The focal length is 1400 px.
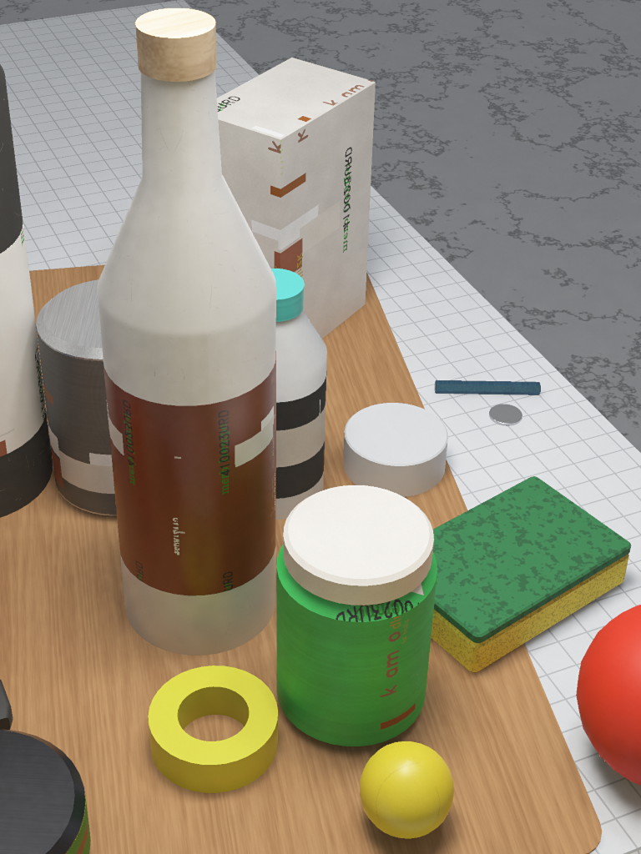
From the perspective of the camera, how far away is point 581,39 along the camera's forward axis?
297.9cm

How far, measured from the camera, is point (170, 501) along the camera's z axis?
62.0 centimetres

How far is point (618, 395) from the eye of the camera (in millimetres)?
1942

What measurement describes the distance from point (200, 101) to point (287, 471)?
25.5 cm

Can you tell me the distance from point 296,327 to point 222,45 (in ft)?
2.178

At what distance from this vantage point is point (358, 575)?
0.574 m

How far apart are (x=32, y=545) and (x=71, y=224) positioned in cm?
34.9

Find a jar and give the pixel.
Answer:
(355, 615)

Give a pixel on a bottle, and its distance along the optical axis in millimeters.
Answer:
(189,367), 576 millimeters

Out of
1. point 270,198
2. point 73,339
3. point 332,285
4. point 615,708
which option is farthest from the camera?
point 332,285

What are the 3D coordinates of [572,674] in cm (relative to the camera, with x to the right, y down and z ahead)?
(12.1, 11.9, 67.5)

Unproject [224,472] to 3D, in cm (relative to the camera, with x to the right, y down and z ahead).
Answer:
(-4.2, 2.0, 61.4)

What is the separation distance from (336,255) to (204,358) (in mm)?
317

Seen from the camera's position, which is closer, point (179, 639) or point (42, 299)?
point (179, 639)

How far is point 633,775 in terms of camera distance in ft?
1.954

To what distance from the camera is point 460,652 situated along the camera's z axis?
2.202 ft

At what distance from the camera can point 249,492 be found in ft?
2.068

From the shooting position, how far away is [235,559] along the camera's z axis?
0.648 metres

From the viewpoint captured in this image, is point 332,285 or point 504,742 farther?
point 332,285
